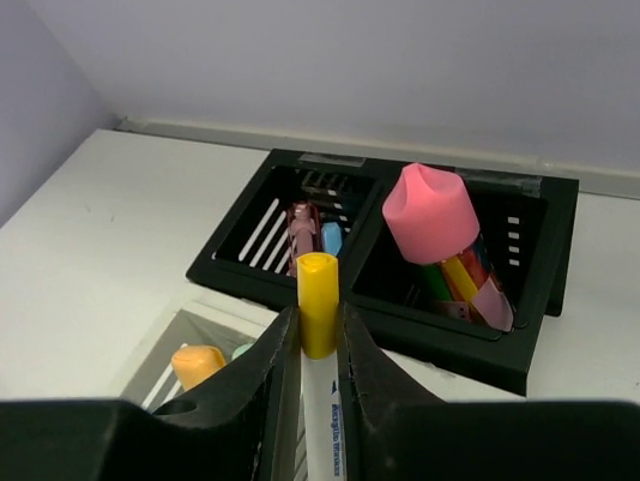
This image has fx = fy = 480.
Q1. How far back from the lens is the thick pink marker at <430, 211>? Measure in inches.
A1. 8.5

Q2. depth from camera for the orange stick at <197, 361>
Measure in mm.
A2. 213

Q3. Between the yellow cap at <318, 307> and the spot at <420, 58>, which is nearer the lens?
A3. yellow cap at <318, 307>

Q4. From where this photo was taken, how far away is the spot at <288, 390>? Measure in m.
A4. 0.102

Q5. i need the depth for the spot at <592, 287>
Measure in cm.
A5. 32.0

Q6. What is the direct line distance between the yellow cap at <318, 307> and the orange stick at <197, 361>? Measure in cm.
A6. 10.2

